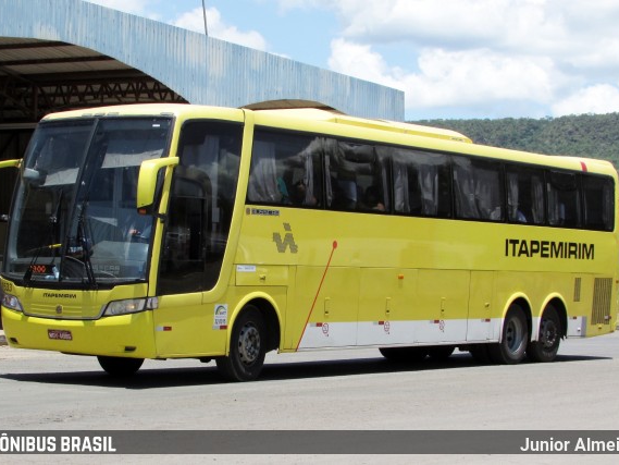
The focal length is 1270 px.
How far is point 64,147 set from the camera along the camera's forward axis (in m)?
15.6

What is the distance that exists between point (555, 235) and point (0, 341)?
11272mm

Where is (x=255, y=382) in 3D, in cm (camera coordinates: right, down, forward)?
(-69, 191, 1615)

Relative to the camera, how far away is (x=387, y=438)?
10936mm

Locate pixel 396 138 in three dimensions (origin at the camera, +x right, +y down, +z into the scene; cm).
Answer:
(131, -140, 1907)

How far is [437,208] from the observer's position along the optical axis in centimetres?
1972

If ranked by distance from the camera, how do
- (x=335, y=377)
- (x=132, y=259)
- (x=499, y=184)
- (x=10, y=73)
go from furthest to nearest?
1. (x=10, y=73)
2. (x=499, y=184)
3. (x=335, y=377)
4. (x=132, y=259)

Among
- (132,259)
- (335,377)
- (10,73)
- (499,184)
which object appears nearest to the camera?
(132,259)

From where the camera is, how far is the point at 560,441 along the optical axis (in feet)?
36.2

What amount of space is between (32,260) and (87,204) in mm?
1063

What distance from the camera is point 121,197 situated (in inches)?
587

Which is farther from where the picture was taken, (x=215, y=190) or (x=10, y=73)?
(x=10, y=73)

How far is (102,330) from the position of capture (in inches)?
579

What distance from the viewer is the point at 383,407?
1344 centimetres

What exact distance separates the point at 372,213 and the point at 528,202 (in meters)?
4.54

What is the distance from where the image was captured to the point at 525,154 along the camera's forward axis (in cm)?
2206

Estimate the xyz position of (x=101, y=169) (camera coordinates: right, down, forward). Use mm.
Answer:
(-2480, -753, 15137)

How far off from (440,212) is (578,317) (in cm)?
480

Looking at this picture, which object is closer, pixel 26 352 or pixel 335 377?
pixel 335 377

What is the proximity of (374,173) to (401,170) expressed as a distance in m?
0.73

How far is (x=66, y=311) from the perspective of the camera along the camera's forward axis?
15.0 meters

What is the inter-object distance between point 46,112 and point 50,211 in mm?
29112
